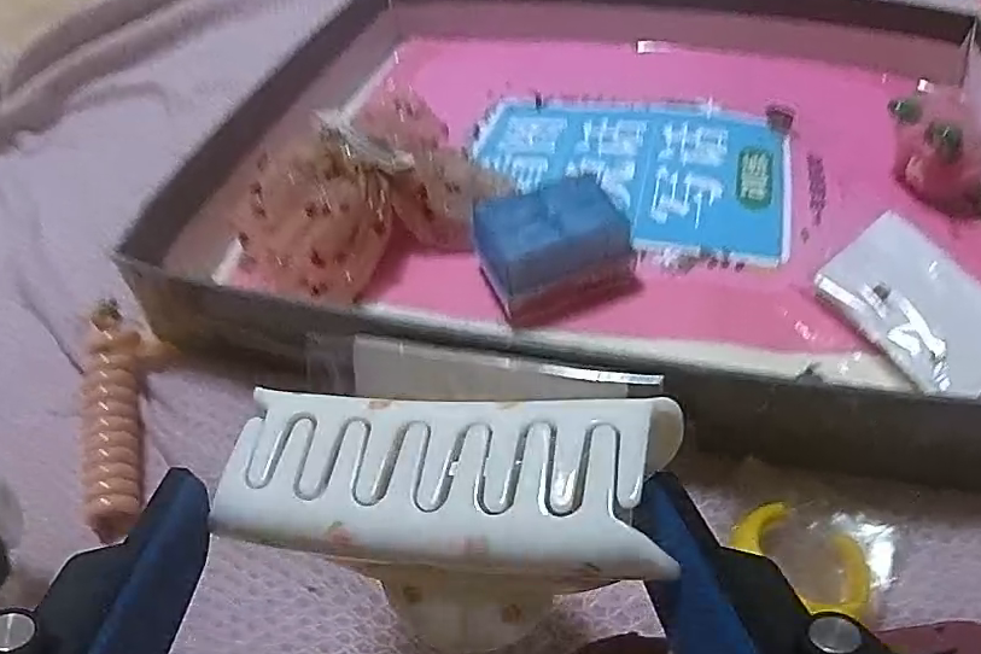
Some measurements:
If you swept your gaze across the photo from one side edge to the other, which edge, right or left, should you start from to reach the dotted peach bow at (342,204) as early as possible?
left

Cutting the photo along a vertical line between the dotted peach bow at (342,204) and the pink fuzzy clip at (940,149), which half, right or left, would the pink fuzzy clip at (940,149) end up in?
right

